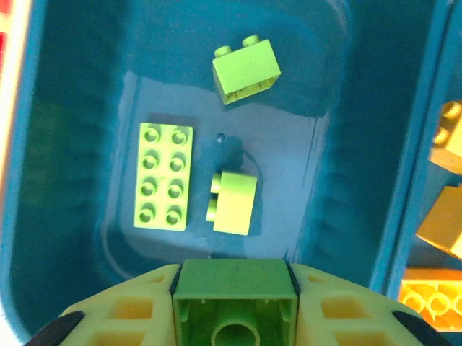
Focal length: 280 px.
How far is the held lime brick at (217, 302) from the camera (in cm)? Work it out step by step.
Physical span ≈ 3.2 cm
Edges: (172, 302), (298, 302)
Span in pixels = 298 - 172 = 126 px
Depth = focal length × physical span / span in pixels = 280 × 3.2 / 126 = 7.1 cm
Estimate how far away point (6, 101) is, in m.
0.11
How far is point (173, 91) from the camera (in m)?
0.17
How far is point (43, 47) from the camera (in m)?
0.11
